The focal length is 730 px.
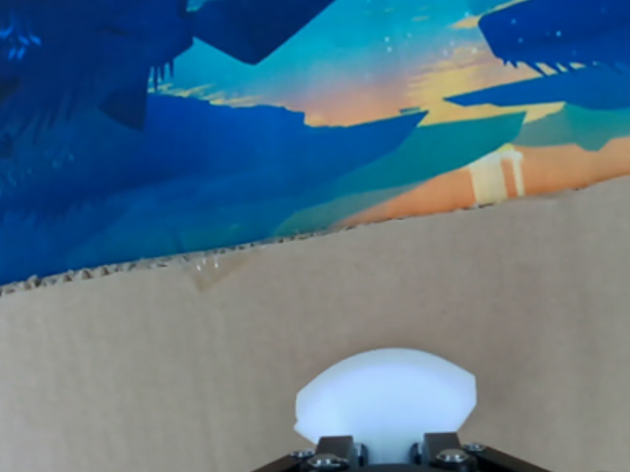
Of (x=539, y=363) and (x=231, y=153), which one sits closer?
(x=539, y=363)

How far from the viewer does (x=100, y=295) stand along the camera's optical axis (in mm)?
307

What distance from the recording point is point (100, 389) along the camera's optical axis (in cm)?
30.7

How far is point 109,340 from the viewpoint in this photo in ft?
1.005

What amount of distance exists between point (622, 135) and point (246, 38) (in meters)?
0.153

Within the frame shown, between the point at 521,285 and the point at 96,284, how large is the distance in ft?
0.557

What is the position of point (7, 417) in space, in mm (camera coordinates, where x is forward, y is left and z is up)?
(313, 124, -74)

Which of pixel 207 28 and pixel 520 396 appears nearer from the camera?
pixel 520 396

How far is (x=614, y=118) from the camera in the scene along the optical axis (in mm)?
278

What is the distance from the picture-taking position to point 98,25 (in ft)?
1.011

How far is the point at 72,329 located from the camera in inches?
12.15

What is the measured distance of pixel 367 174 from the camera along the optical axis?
293mm

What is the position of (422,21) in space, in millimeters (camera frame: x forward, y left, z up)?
(289, -42, 84)

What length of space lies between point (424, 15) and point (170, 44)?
0.102m

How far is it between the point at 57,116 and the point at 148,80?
4.0 cm

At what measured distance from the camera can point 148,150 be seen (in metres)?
0.306

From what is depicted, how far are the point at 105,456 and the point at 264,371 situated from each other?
7.4 cm

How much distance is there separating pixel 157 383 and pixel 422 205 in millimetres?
128

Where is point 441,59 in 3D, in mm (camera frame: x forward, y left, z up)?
(288, -50, 70)

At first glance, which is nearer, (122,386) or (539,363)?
(539,363)

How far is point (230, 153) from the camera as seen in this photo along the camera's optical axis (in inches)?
11.85
